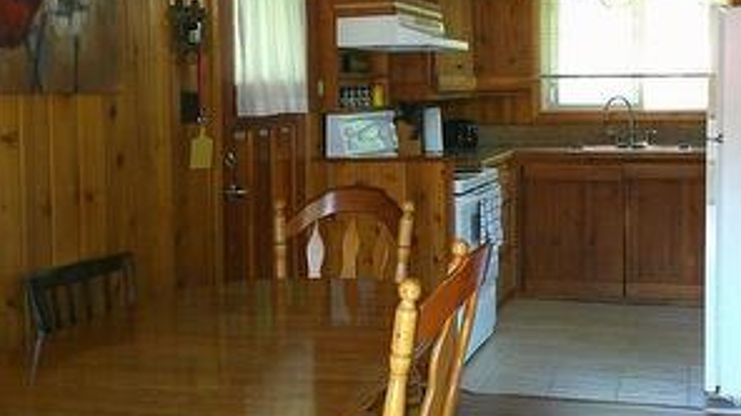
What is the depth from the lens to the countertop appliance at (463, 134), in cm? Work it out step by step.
Opposite edges: (443, 136), (479, 137)
Actual size across the view ~ 22.9 cm
Apparent size = sqrt((479 - 443)**2 + (137 - 136)**2) = 36 px
Focal length ~ 870 px
Distance = focal length * actual size / apparent size = 870 * 22.9 / 36 = 553.4 cm
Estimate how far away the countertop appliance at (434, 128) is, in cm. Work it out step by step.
Opposite edges: (431, 105), (434, 156)
Actual size across the view ~ 29.4 cm
Apparent size = sqrt((434 - 431)**2 + (156 - 105)**2) = 51 px
Distance = focal length * actual size / apparent size = 870 * 29.4 / 51 = 501.5 cm
